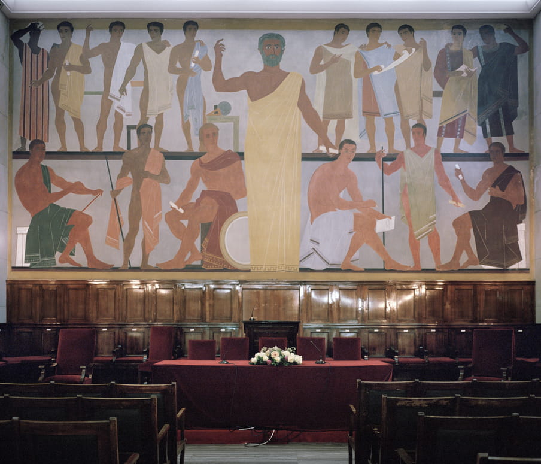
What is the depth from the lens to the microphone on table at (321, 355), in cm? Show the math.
Edge pixels: (311, 338), (318, 363)
Real size parallel to the image plane ≈ 38.9 cm
Size in pixels = sqrt((318 - 311)^2 + (363 - 338)^2) = 26 px
Focal length ≈ 460 px
Depth = focal length * real size / size in pixels = 460 * 38.9 / 26 = 688.2 cm
